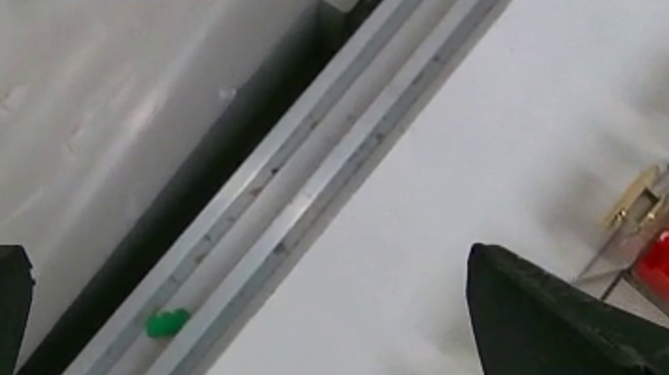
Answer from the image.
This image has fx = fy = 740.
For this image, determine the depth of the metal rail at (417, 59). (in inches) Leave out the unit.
15.9

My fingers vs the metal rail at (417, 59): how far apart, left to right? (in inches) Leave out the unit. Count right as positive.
+3.4

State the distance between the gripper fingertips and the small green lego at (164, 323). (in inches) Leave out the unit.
9.8

